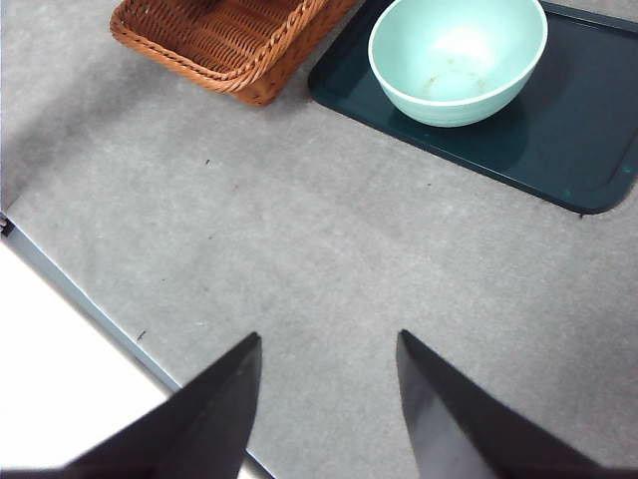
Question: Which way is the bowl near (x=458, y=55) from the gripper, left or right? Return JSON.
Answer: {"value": "right"}

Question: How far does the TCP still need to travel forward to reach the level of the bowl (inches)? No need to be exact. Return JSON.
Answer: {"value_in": 12}

